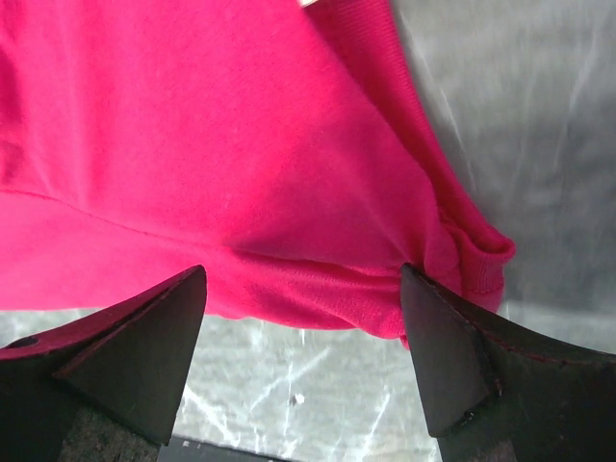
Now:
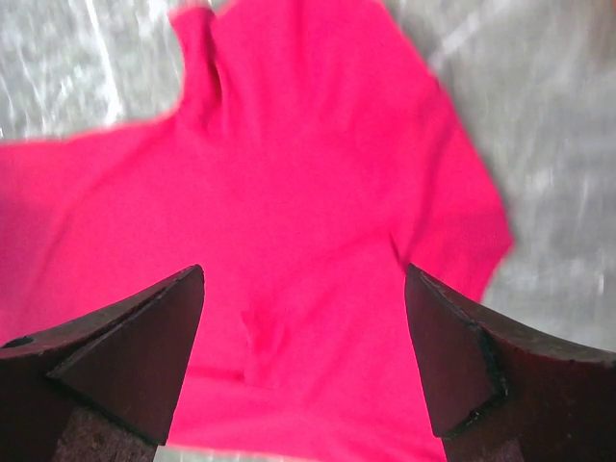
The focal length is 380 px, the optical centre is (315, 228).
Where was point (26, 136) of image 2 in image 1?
out of view
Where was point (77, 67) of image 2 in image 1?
out of view
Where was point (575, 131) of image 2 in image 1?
out of view
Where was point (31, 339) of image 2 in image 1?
on the gripper
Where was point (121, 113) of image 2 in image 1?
out of view
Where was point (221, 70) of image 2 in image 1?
out of view
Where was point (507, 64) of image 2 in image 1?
out of view
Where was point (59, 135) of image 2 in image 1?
out of view
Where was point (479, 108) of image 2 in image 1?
out of view
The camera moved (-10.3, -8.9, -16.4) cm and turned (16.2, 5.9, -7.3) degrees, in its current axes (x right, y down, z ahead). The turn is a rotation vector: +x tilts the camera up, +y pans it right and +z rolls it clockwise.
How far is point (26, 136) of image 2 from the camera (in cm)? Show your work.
In image 1: out of view, so can't triangulate
Depth ≈ 36.3 cm
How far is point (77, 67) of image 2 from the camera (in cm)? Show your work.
In image 1: out of view, so can't triangulate
Depth ≈ 33.0 cm
